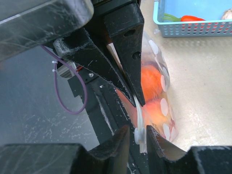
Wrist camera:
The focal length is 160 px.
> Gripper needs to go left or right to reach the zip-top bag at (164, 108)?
Right.
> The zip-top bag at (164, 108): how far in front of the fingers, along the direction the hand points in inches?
~3 inches.
